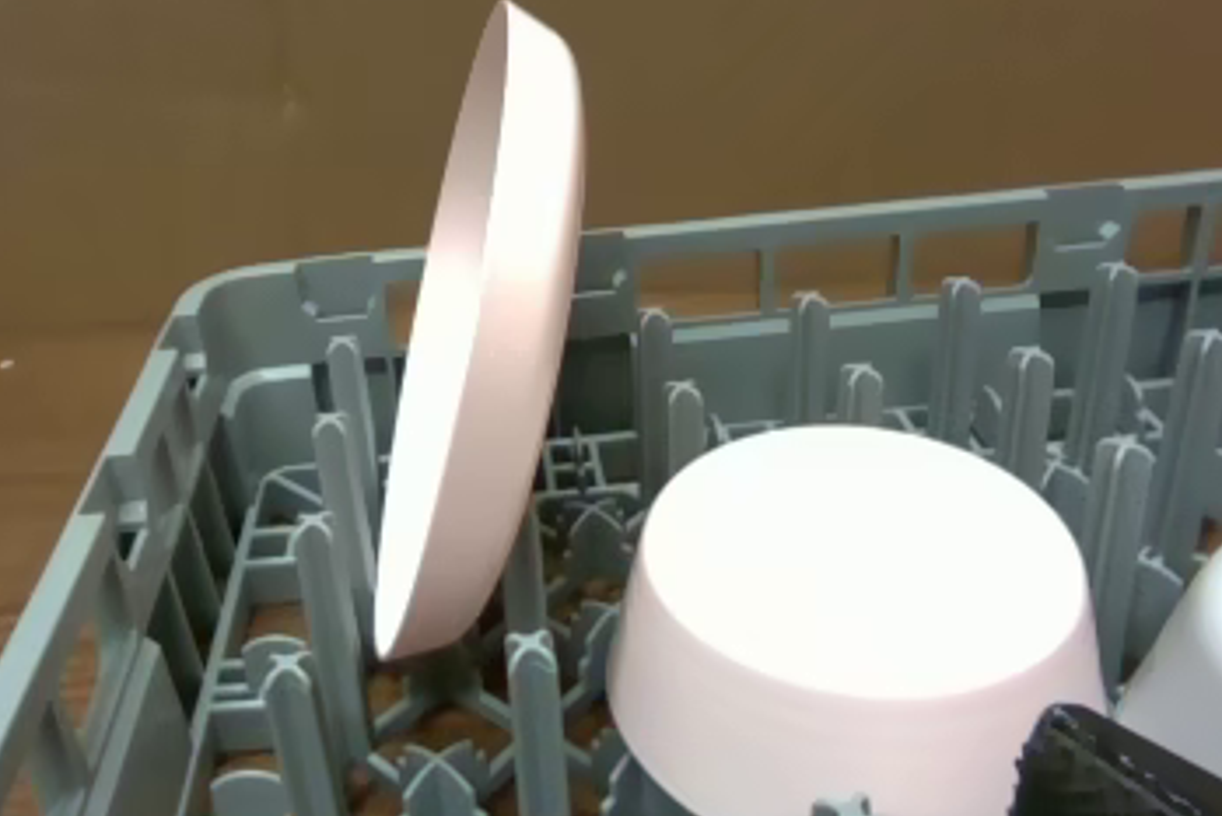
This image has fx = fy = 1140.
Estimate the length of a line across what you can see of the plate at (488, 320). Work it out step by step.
True size ≈ 15.3 cm
Edges: (424, 649), (548, 28)
Size in pixels = √((548 − 424)² + (649 − 28)²) = 633 px
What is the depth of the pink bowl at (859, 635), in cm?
24.6
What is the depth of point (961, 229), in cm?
42.0
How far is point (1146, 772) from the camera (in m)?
0.078
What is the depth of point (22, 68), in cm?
59.6
